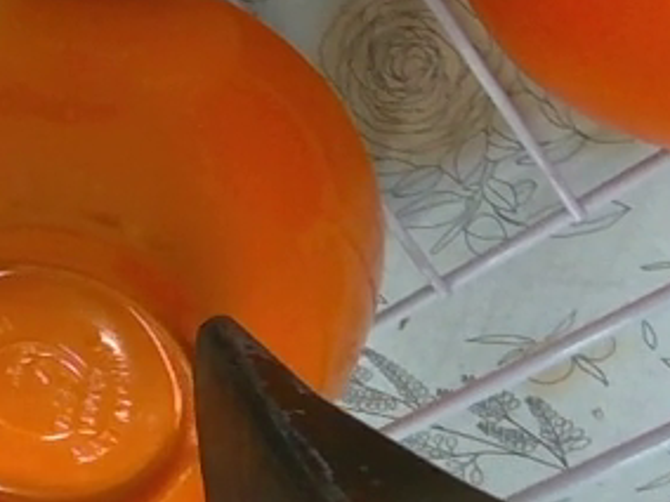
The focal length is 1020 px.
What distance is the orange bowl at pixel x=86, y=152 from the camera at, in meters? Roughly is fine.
0.15 m or so.
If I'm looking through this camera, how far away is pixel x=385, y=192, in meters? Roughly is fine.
0.23 m, roughly.
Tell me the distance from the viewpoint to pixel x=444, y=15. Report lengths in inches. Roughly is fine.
About 8 in.
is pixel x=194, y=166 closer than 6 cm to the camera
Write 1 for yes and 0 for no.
0
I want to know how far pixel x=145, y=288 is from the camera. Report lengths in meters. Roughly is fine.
0.15 m.
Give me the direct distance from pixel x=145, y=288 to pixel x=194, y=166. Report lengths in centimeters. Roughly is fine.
It comes to 2 cm.
